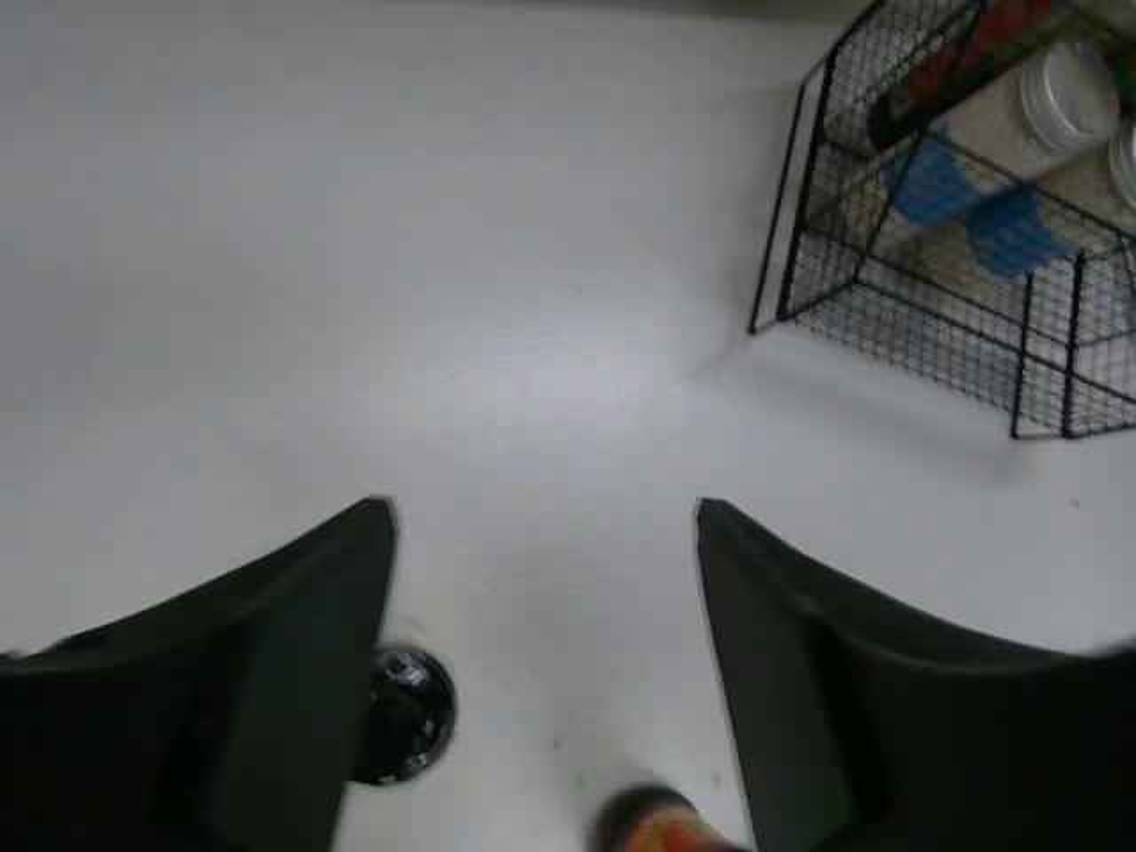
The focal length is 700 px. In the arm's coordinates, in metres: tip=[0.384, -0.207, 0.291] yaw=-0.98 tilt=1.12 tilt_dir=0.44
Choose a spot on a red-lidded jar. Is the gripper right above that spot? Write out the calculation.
Red-lidded jar: pixel (652, 817)
Where the gripper would land: (428, 558)
Error right in the picture ≈ 0.119 m
Error up in the picture ≈ -0.140 m
Picture right, in the arm's axes = (cos(yaw), sin(yaw)) = (cos(-0.98), sin(-0.98)) = (0.557, -0.830)
Picture up, in the arm's axes = (-sin(yaw), cos(yaw)) = (0.830, 0.557)
Move = error right × picture right + error up × picture up = 0.119 × (0.557, -0.830) + (-0.140) × (0.830, 0.557) = (-0.050, -0.177) m
Target = tip + move = (0.384, -0.207) + (-0.050, -0.177) = (0.334, -0.384) m
Length of the move = √((-0.050)² + (-0.177)²) = 0.184 m
Lined up (within 0.02 m)? 0.184 ≥ 0.02, so no
